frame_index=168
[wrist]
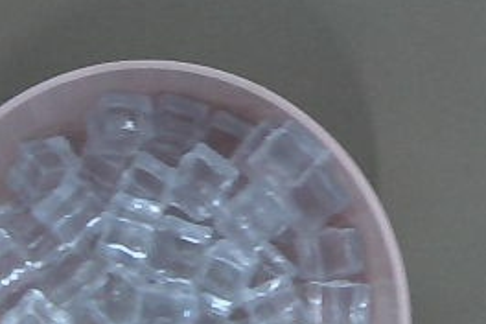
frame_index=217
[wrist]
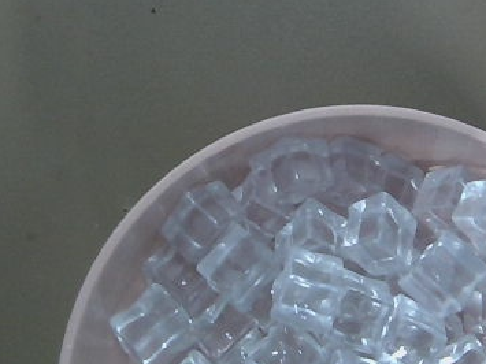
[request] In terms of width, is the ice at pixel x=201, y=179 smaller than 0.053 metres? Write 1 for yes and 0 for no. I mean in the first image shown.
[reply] 1
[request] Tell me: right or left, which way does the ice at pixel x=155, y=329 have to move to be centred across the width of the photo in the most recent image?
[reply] Right.
